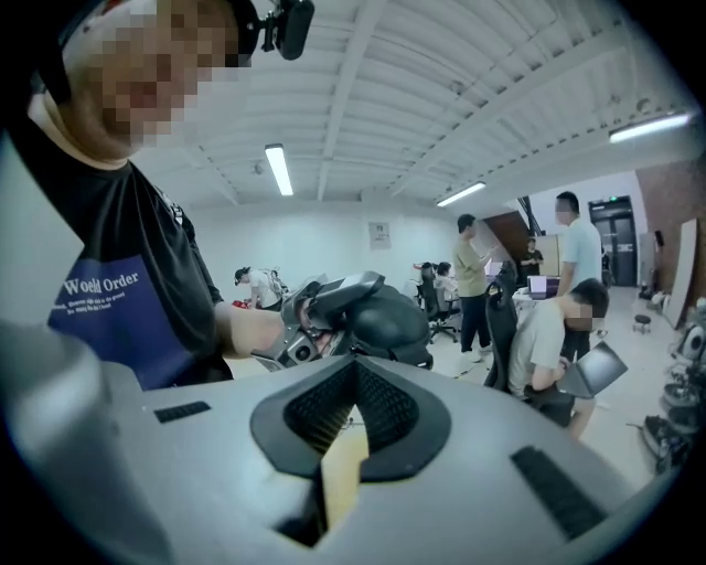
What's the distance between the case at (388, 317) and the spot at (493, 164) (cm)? 390.4
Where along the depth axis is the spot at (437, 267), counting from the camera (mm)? 2627
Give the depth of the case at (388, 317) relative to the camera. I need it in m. 0.140
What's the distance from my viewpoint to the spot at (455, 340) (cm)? 229.8
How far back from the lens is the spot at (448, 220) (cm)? 409.8
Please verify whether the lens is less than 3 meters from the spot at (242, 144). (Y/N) Y
